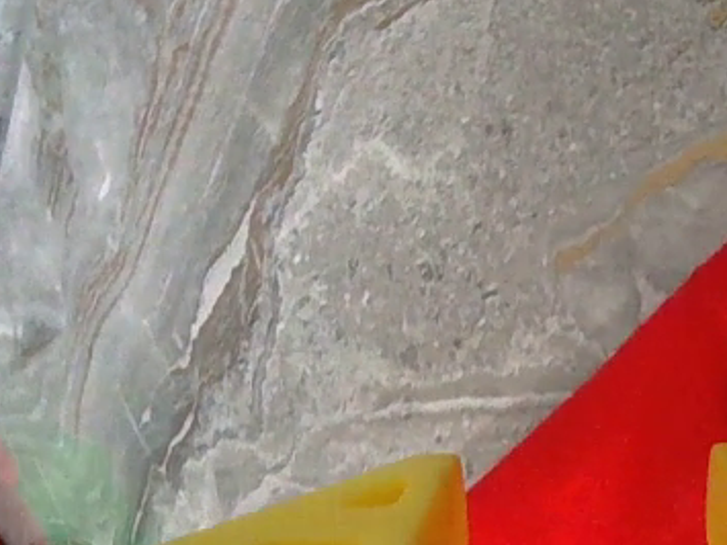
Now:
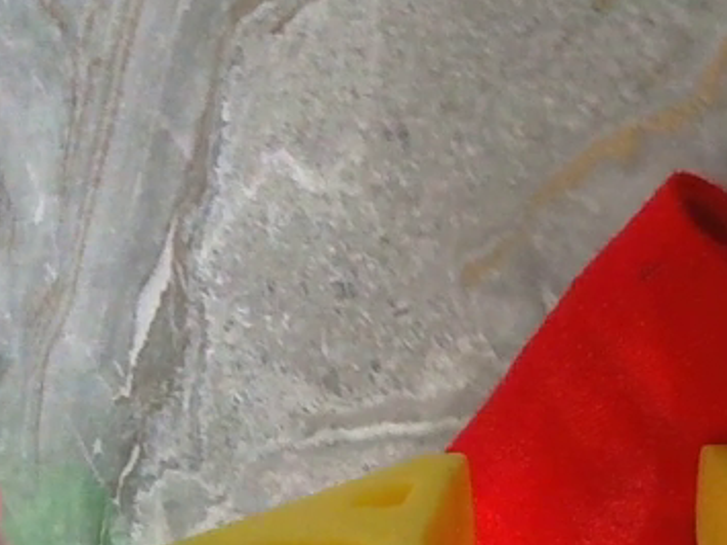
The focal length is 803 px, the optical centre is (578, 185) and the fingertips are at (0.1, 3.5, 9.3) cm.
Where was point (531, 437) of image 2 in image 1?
[617, 421]
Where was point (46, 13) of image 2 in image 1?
out of view
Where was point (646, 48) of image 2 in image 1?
out of view
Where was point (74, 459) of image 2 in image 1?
[119, 428]
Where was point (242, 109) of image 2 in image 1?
[338, 99]
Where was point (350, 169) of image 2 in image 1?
[447, 159]
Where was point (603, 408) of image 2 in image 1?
[700, 395]
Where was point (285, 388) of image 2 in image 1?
[359, 363]
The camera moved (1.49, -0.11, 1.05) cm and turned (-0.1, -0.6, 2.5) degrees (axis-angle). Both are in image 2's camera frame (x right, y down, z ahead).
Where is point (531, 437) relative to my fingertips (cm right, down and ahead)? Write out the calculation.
Match in image 1: (617, 421)
Lens distortion: small
Without the rotation = (617, 421) rotated by (0.1, 0.6, -2.5) degrees = (636, 418)
Shift in x = 636 - 531 = 105 px
Pixels from centre = 636 - 578 = 58 px
Depth = (focal length * move right - pixels from centre * move ahead) / shift = (803 * 1.49 - 58 * 1.05) / 105 = (1196.47 - 60.9) / 105 = 1135.57 / 105 = 10.8 cm
Right of the camera = (x - centre x) * depth / focal length = (531 - 578) * 10.8 / 803 = -0.6 cm
Down from the camera = (y - centre y) * depth / focal length = (437 - 185) * 10.8 / 803 = 3.4 cm
Offset = (right, down, depth) - fingertips = (-0.6, 3.4, 10.8) - (0.1, 3.5, 9.3) = (-0.7, -0.1, 1.5) cm
Between the fingers? maybe
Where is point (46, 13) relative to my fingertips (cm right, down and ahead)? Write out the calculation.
Match in image 1: out of view, so can't triangulate
Depth ~ 18.4 cm
Right of the camera ~ -12.4 cm
Down from the camera ~ -4.0 cm
Offset = (right, down, depth) - fingertips = (-12.4, -4.0, 18.4) - (0.1, 3.5, 9.3) = (-12.5, -7.5, 9.1) cm
Between the fingers? no
